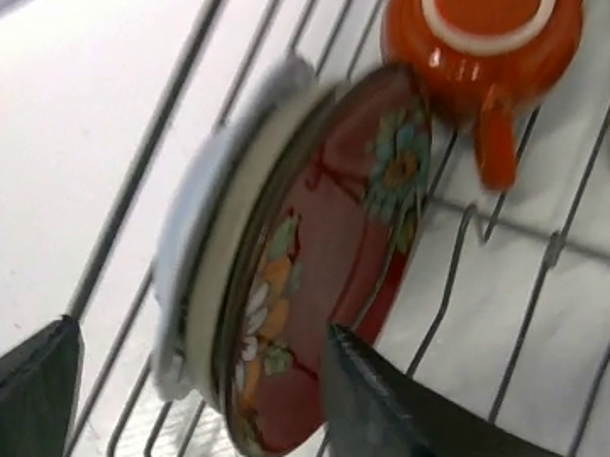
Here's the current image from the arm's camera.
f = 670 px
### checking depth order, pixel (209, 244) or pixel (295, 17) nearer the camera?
I'd say pixel (209, 244).

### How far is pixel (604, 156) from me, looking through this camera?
The camera is 33.9 centimetres from pixel (604, 156).

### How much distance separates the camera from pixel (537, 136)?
It's roughly 34.6 centimetres from the lens.

